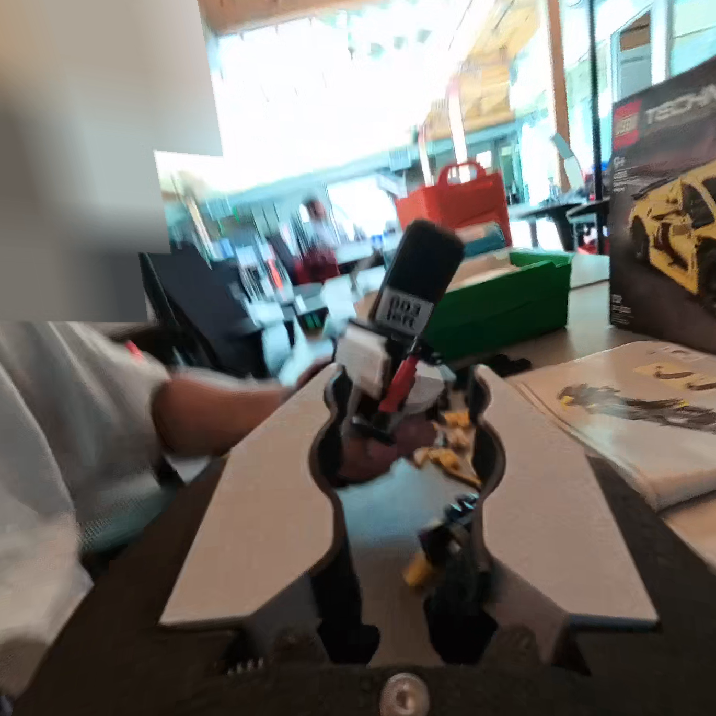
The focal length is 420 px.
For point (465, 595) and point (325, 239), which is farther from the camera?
Point (325, 239)

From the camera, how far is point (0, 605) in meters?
0.261 m

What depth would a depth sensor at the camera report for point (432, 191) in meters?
1.427 m

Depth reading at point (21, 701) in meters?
0.054 m

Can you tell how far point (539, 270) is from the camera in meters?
0.565 m

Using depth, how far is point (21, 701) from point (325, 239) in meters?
4.082 m

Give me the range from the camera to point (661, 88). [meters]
0.420 m

